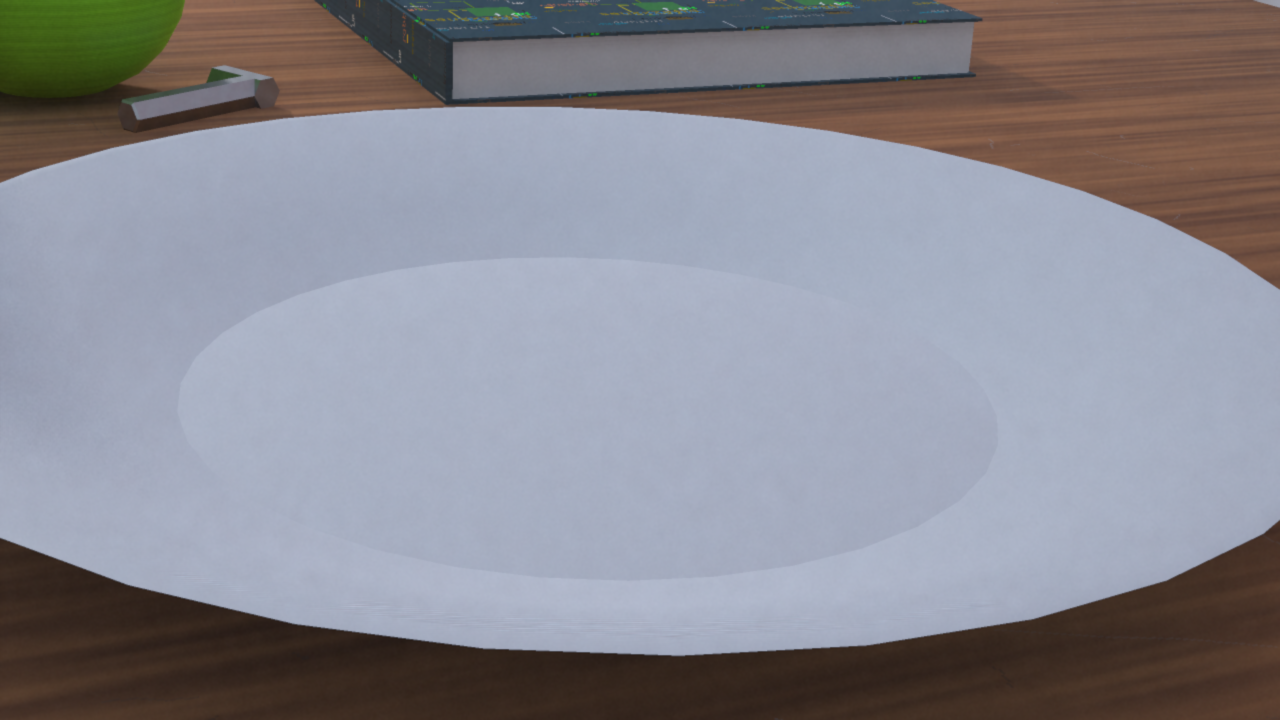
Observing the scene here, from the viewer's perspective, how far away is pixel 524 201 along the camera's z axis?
0.38 m

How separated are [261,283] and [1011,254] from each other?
0.14m

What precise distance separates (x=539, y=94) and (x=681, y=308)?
0.18m

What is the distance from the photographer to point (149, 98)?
456 mm

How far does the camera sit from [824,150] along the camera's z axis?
0.39 meters

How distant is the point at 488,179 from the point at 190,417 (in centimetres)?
11.6

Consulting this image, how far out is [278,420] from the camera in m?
0.29

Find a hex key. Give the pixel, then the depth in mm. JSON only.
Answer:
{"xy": [199, 100], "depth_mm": 466}

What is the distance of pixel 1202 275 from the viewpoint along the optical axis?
323 mm

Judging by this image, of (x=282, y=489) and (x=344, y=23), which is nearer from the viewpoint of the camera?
(x=282, y=489)

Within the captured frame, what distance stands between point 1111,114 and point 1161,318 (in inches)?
8.74

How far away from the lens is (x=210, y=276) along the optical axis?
335mm

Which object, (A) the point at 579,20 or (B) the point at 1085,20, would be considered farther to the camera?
(B) the point at 1085,20

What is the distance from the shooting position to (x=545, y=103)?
50.3cm

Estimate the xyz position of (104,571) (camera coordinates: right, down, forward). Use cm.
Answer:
(-5.9, 2.3, 20.1)

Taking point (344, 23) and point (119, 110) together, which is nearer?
point (119, 110)

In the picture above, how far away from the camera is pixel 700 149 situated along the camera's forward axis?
396 millimetres

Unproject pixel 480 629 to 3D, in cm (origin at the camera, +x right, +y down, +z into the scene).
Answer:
(-1.7, 2.9, 19.6)
